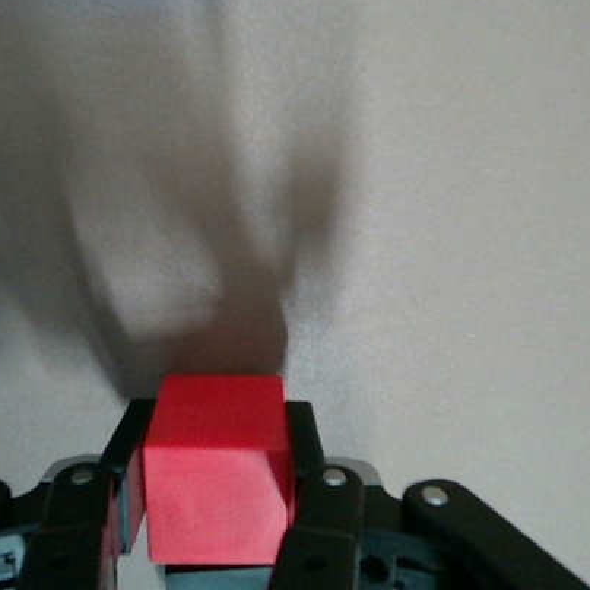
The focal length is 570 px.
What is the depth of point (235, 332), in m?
0.167
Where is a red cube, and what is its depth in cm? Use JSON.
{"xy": [216, 466], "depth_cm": 12.9}
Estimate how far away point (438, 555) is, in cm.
10.0
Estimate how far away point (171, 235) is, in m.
0.153
